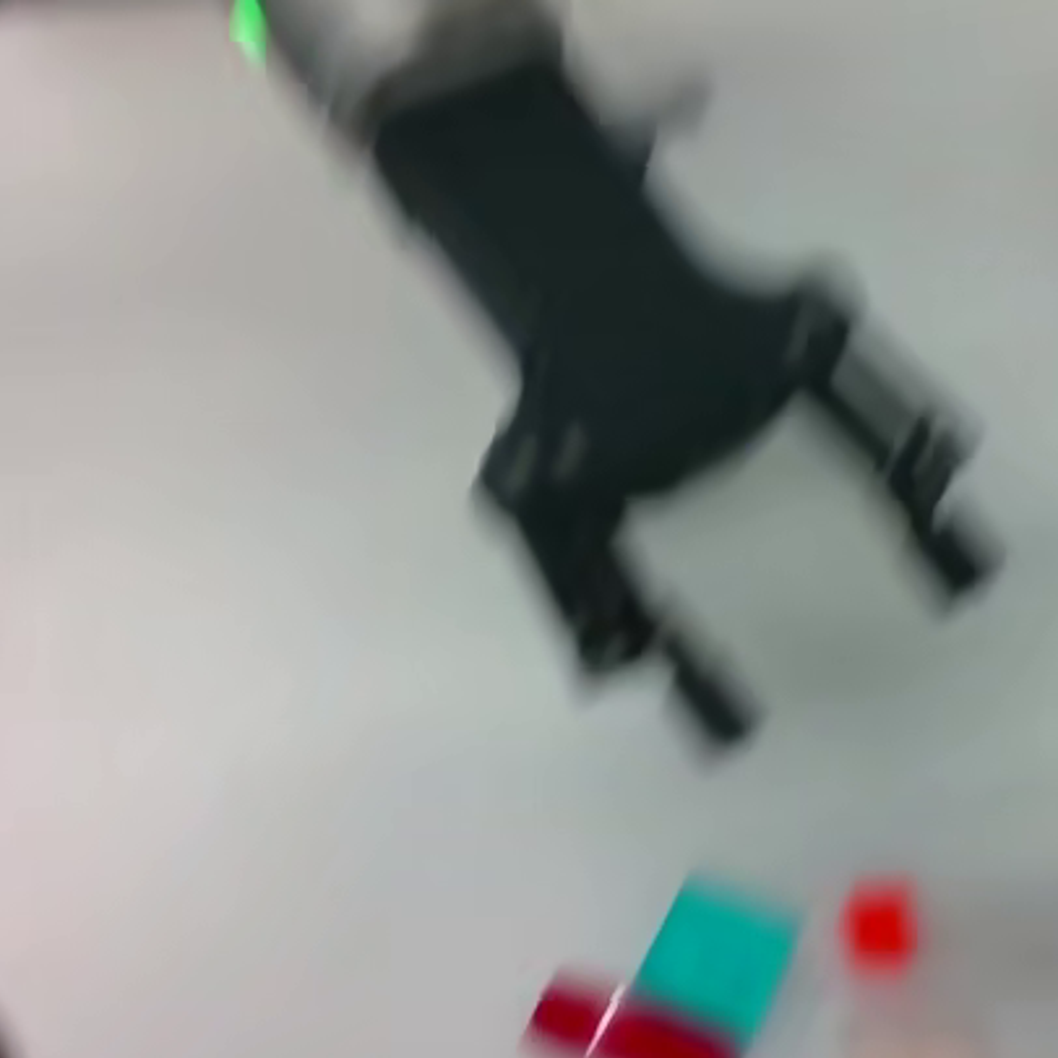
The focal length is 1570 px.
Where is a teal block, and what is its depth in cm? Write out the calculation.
Location: (720, 952)
Endpoints: (691, 1014), (749, 897)
Size in the image = sqrt((749 - 691)**2 + (1014 - 897)**2) = 131 px
True size ~ 3.3 cm
Distance from the camera = focal length * true size / size in the image = 1570 * 3.3 / 131 = 39.5 cm
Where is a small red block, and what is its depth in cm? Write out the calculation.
Location: (884, 936)
Endpoints: (880, 882), (880, 970)
Size in the image = 970 - 882 = 88 px
True size ~ 2.3 cm
Distance from the camera = focal length * true size / size in the image = 1570 * 2.3 / 88 = 41.0 cm
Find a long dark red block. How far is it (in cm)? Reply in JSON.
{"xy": [600, 1022], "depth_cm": 37.4}
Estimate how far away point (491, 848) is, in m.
0.411
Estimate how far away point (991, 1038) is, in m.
0.382
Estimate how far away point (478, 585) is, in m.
0.461
